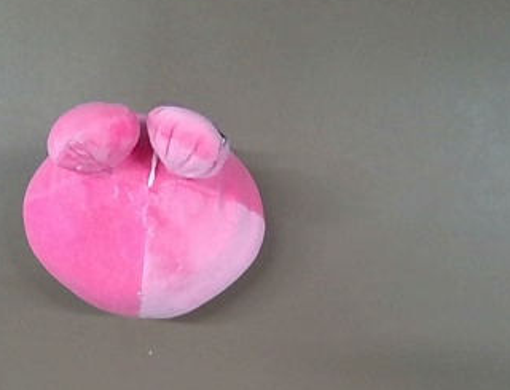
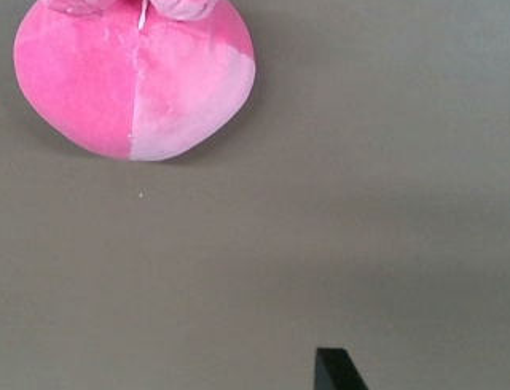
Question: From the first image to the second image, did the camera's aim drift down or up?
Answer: Down.

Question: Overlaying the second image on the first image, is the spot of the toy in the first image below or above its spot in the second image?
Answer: Below.

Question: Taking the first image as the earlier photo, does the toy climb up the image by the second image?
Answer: Yes.

